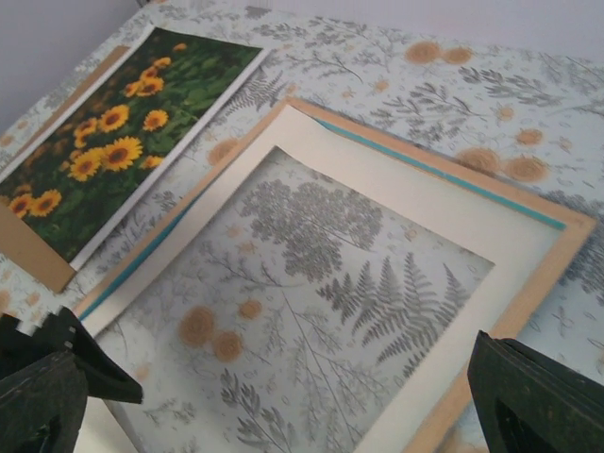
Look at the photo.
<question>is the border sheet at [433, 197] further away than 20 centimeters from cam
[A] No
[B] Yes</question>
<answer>[B]</answer>
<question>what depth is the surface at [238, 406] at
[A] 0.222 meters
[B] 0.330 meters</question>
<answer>[B]</answer>
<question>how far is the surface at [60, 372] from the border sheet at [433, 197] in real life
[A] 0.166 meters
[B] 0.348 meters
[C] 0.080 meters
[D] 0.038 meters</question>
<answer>[B]</answer>
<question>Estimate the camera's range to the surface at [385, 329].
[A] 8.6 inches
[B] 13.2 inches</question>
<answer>[B]</answer>
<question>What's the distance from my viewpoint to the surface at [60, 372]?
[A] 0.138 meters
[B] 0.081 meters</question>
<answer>[B]</answer>
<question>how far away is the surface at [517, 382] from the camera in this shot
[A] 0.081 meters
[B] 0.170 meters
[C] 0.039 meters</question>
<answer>[A]</answer>
